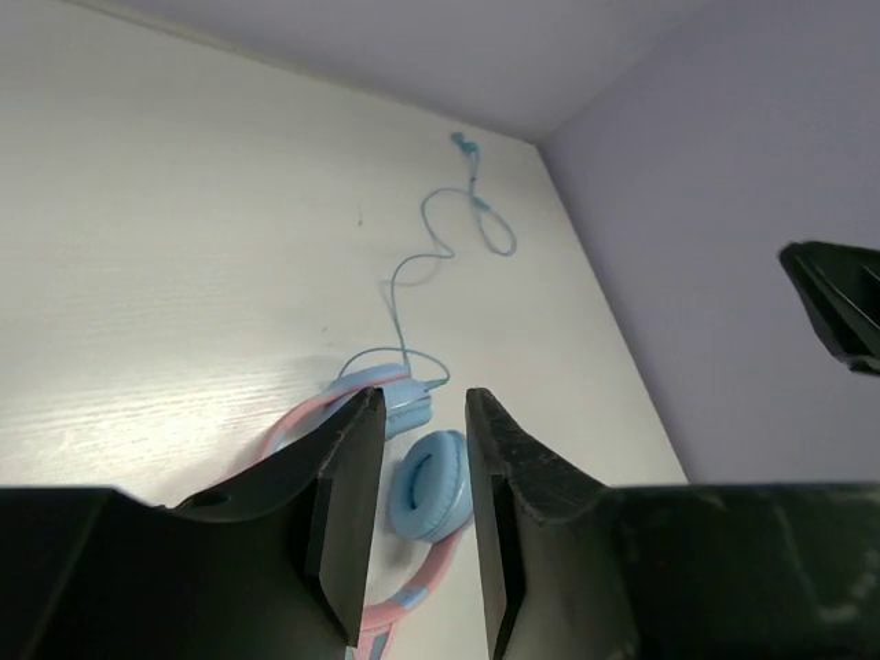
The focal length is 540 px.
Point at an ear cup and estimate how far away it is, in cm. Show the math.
Pixel: (433, 488)
Edges: (429, 433), (429, 542)
Span in pixels = 542 - 433 = 109 px
Physical span ≈ 8.1 cm
Depth = focal length * physical span / span in pixels = 540 * 8.1 / 109 = 40.1 cm
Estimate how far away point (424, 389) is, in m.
0.411
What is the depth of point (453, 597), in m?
0.438
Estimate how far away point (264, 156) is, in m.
0.508
